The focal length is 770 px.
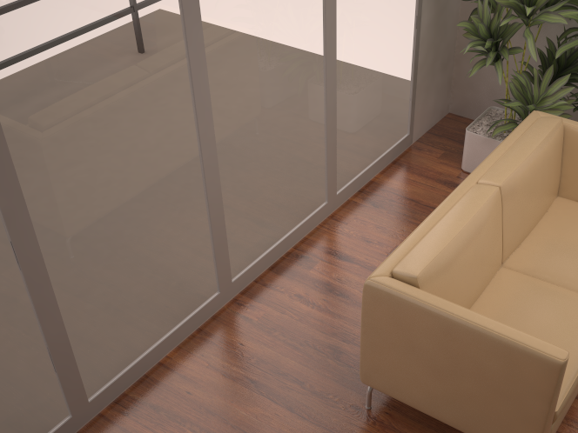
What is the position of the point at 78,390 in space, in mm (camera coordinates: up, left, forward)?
(-781, 938, 3451)

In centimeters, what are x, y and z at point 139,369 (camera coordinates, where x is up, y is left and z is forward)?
(-75, 73, 376)

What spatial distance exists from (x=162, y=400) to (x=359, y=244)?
5.14 ft

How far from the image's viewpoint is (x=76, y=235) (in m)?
3.15

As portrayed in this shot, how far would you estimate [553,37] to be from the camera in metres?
5.13

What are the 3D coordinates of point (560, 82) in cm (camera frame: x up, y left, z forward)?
(80, -161, 455)

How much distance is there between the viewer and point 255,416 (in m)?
3.57

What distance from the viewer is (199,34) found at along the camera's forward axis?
3.36m

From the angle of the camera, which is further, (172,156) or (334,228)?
(334,228)

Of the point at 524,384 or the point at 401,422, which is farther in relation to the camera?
the point at 401,422

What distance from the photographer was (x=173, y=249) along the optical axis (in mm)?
3693

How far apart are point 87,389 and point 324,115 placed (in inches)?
78.0

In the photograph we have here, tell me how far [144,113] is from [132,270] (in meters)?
0.72

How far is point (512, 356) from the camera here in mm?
2834

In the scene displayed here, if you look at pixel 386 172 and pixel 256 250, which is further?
pixel 386 172

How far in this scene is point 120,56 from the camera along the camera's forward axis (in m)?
3.05

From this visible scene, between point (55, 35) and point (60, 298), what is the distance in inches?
41.5

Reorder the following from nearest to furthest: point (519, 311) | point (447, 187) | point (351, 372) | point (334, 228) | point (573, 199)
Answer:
point (519, 311)
point (351, 372)
point (573, 199)
point (334, 228)
point (447, 187)

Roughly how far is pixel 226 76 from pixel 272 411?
158 cm

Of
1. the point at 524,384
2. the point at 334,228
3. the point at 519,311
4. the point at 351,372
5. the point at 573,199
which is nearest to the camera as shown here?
the point at 524,384

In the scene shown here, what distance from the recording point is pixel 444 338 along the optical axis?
301cm

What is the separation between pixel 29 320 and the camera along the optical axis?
10.1 ft

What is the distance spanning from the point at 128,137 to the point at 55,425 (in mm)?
1314
